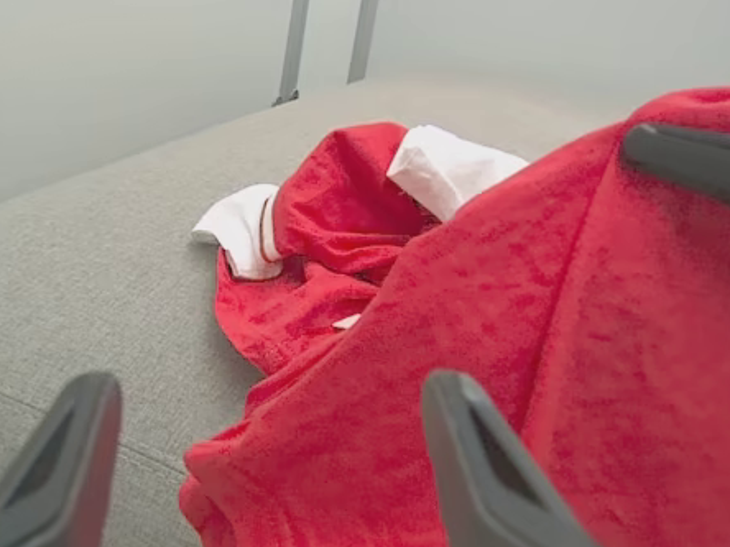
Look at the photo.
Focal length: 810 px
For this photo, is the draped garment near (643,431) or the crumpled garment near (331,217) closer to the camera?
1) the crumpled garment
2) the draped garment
2) the draped garment
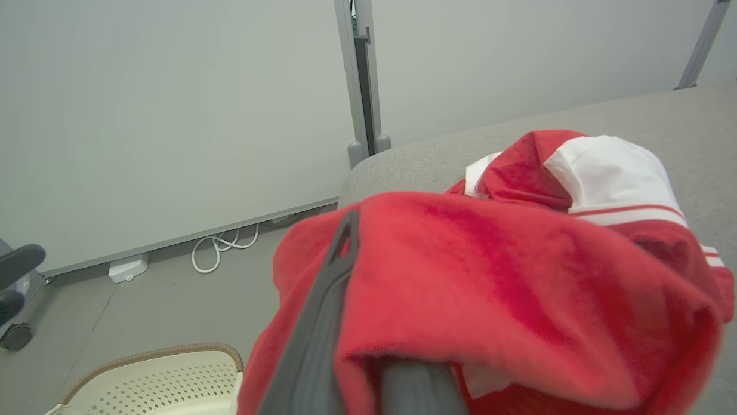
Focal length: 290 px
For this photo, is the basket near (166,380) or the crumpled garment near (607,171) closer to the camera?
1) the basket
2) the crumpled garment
2) the crumpled garment
